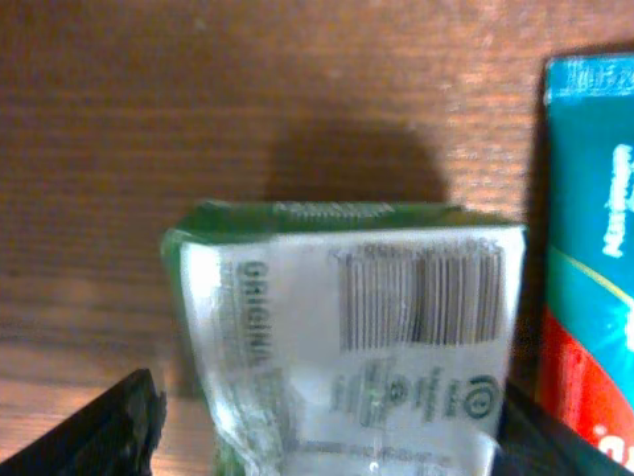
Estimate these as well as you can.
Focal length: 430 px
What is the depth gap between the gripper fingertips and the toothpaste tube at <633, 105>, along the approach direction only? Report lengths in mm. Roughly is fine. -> 11 mm forward.
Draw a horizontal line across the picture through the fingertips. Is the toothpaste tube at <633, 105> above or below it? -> The toothpaste tube at <633, 105> appears above the fingertips in the picture.
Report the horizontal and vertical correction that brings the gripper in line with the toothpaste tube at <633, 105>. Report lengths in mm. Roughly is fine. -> 64 mm right and 60 mm up to line up with the toothpaste tube at <633, 105>.
